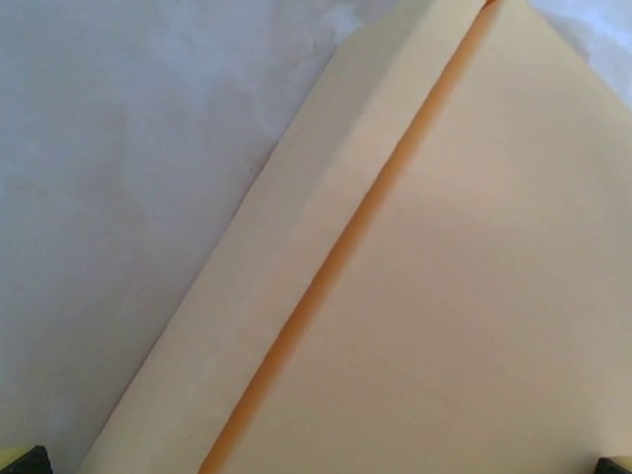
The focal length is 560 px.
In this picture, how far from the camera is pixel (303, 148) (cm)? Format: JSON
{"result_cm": 8.3}
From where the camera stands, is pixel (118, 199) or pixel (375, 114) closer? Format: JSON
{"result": "pixel (375, 114)"}
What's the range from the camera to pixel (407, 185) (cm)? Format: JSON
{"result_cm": 6.9}
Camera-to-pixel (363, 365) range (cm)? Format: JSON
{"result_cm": 7.1}
